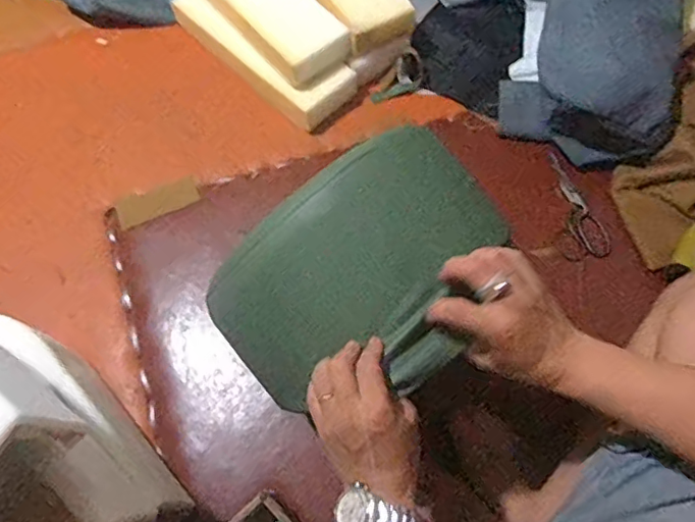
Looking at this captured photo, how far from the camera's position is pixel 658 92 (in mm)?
885

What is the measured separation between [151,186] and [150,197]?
0.02 metres

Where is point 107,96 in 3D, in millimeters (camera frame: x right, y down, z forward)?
(-445, -305, 1061)

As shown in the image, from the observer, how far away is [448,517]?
731 millimetres

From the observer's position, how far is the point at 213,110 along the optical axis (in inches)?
41.10

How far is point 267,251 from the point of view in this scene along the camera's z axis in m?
0.70

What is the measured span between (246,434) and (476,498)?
32.3 cm

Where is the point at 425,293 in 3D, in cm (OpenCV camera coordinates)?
(9.6, 3.9, 70.2)

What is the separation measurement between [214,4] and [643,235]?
0.84 m

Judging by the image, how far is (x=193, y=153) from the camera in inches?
39.85

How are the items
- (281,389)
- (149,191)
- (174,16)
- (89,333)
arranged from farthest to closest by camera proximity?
(174,16)
(149,191)
(89,333)
(281,389)

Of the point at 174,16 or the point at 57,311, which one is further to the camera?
the point at 174,16

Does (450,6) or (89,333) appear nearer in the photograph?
(89,333)

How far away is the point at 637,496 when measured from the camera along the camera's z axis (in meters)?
0.52

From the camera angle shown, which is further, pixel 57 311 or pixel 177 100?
pixel 177 100

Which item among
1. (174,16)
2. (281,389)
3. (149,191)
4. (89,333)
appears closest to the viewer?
(281,389)

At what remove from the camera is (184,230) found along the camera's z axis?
0.94 m

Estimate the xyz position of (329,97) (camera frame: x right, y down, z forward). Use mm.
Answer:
(-31, -287, 1002)

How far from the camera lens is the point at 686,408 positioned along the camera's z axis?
435 millimetres

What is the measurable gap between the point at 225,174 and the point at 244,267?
1.200ft

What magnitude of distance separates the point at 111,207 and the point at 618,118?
82.9cm

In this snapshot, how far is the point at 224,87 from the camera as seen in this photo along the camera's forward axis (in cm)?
105.6

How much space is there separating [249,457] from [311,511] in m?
0.11
